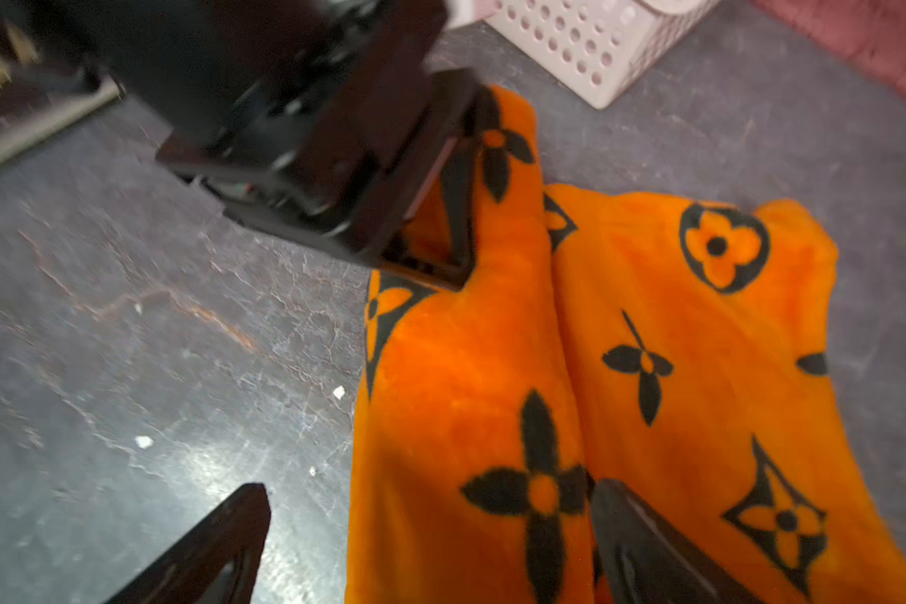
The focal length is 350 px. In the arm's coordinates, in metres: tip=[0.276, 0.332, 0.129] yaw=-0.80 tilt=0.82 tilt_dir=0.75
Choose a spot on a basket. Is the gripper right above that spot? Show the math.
Basket: at (595, 42)
Spot straight below the gripper: (426, 493)
Gap right in the image ≈ 0.120 m
Gap up in the image ≈ 0.267 m
Image right, in the arm's axes = (cos(yaw), sin(yaw)) = (cos(-0.80), sin(-0.80)) = (0.697, -0.717)
Image up, in the arm's axes = (-sin(yaw), cos(yaw)) = (0.717, 0.697)
Move = gap right * image right + gap up * image up = 0.120 * (0.697, -0.717) + 0.267 * (0.717, 0.697) = (0.275, 0.100) m
Target = tip + move = (0.276, 0.332) + (0.275, 0.100) = (0.551, 0.432) m
Length of the move = sqrt(0.275^2 + 0.100^2) = 0.293 m
Lined up (within 0.02 m)? 0.293 >= 0.02, so no
